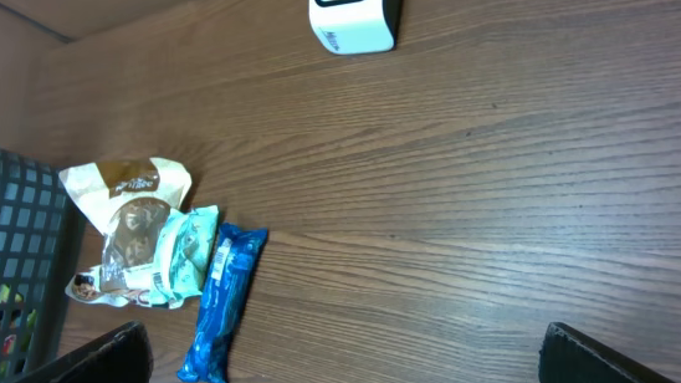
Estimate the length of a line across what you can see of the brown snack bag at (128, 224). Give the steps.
Actual size ≈ 16.5 cm
Opposite edges: (124, 162), (134, 289)
Size in the image = √((134 − 124)² + (289 − 162)²) = 127 px
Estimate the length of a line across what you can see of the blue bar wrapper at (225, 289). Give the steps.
Actual size ≈ 17.0 cm
Opposite edges: (201, 378), (241, 232)
Size in the image = √((241 − 201)² + (378 − 232)²) = 151 px
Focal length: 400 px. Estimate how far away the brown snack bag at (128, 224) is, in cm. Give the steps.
Depth = focal length × actual size ÷ size in the image = 400 × 16.5 ÷ 127 = 52.0 cm
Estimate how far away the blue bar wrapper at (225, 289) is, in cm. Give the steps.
Depth = focal length × actual size ÷ size in the image = 400 × 17.0 ÷ 151 = 45.0 cm
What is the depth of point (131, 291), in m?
0.504
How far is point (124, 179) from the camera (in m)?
0.529
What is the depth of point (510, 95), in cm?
37.9
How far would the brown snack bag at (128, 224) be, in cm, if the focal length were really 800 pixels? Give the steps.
Depth = focal length × actual size ÷ size in the image = 800 × 16.5 ÷ 127 = 103.9 cm
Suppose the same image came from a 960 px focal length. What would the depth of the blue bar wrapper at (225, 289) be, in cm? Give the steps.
Depth = focal length × actual size ÷ size in the image = 960 × 17.0 ÷ 151 = 108.1 cm
